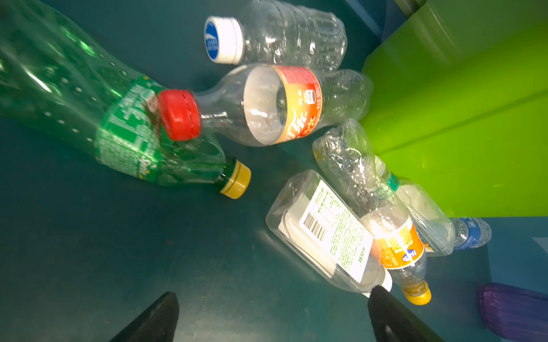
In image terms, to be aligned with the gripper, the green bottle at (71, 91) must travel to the right.
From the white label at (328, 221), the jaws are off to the left as seen in the photo.
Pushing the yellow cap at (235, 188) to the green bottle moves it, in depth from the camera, closer
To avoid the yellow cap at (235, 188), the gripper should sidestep right.
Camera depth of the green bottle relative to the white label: closer.
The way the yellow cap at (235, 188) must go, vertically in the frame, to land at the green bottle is up.
